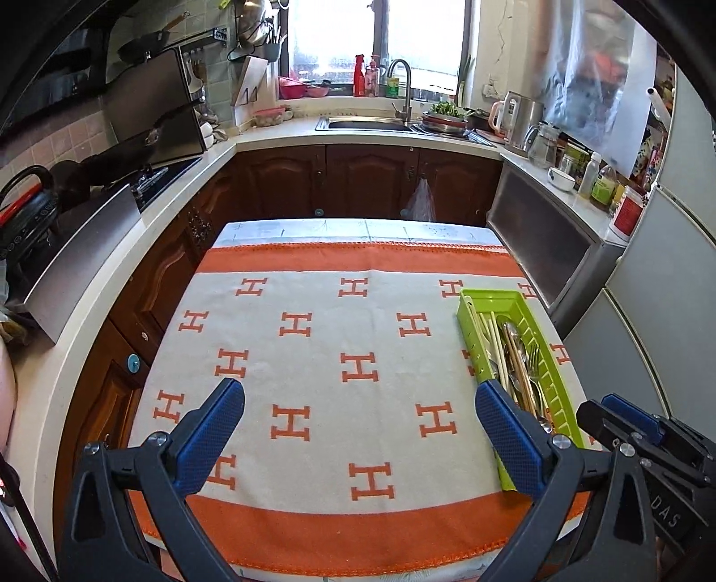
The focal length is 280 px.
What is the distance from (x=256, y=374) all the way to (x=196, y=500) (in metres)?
0.186

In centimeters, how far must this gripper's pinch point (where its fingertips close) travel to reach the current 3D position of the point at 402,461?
20.0

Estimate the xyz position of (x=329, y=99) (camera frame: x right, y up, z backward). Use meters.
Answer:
(-0.146, 1.091, -1.166)

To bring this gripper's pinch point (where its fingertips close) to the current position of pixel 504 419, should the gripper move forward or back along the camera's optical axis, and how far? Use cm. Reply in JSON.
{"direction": "back", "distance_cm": 4.8}

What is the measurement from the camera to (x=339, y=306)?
1.382 feet

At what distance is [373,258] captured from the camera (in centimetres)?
50.7

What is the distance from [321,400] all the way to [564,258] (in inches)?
31.44

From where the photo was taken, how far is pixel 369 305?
425 millimetres

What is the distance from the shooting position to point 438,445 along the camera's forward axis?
278 millimetres

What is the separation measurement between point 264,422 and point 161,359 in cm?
19.8

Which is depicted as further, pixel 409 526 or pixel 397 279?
pixel 397 279

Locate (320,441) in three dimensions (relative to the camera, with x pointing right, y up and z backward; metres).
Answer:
(-0.041, -0.154, -0.280)

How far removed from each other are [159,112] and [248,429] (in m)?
1.018

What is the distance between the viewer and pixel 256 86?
916 millimetres

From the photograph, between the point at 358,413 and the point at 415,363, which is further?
the point at 415,363

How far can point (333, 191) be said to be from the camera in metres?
1.037

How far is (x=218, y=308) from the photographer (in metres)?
0.407

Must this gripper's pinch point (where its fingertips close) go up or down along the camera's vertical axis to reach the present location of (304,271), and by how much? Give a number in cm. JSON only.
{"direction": "up", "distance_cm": 9.2}

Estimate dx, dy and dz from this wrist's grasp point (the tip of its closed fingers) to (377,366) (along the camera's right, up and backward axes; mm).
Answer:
(27, -46, -221)

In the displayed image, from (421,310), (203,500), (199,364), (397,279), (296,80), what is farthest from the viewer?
(296,80)

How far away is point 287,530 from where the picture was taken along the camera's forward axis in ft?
0.669

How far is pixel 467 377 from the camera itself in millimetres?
342

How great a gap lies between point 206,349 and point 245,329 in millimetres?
66

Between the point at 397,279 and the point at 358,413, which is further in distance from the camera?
the point at 397,279

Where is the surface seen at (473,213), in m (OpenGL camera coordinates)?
(0.535, 0.417, -1.137)

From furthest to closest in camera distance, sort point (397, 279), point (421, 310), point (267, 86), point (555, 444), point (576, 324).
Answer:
1. point (267, 86)
2. point (576, 324)
3. point (397, 279)
4. point (421, 310)
5. point (555, 444)

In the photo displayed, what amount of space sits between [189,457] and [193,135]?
105.1 cm
